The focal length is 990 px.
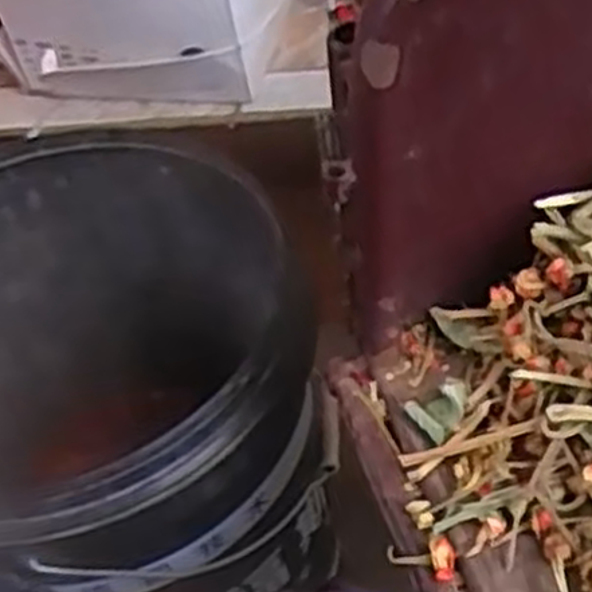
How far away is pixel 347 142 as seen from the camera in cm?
39.0

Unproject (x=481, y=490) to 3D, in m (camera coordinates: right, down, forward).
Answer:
(0.078, 0.082, 0.404)

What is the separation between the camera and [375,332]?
0.445 m

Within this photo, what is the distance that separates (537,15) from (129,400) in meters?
0.562

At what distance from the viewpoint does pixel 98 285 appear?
776 mm

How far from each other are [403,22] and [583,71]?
0.309 feet

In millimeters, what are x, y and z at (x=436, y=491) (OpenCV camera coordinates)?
(61, 85, 419)

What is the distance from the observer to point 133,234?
0.740m

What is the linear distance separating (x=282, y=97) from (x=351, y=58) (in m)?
0.459

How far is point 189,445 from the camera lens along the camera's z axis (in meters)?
0.532

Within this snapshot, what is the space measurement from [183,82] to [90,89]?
2.87 inches

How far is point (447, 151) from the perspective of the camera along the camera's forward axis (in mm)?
409

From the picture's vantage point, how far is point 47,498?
20.39 inches

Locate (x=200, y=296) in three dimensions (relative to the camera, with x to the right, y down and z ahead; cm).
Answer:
(-7.2, 0.2, 78.5)

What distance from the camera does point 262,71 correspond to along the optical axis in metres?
0.835

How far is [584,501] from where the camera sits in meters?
0.394

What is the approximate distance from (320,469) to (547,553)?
12.48 inches
